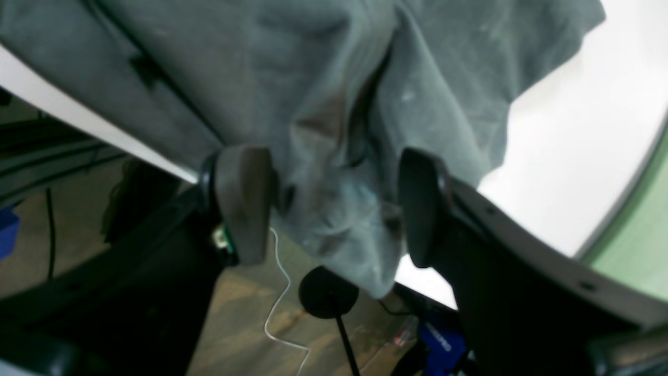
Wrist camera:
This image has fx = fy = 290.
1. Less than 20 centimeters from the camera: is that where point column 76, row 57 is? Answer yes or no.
Yes.
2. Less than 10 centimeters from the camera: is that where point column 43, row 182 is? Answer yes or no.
No.
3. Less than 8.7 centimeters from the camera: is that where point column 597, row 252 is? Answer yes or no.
No.
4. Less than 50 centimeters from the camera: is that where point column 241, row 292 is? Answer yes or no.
No.
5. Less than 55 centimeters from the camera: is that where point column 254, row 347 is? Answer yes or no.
No.
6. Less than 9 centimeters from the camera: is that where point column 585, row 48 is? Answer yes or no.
No.
